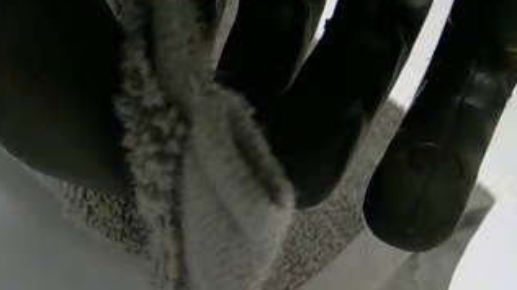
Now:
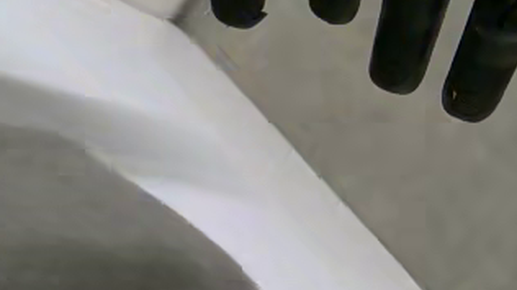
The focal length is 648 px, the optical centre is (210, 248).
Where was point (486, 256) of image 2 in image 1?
out of view
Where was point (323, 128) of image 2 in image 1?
out of view
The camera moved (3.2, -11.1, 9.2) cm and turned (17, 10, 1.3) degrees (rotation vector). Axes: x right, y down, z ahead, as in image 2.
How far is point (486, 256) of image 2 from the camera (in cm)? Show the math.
Same point in image 1: out of view, so can't triangulate
Depth ≈ 63.8 cm
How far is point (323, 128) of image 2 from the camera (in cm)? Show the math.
Same point in image 1: out of view, so can't triangulate
Depth ≈ 75.3 cm
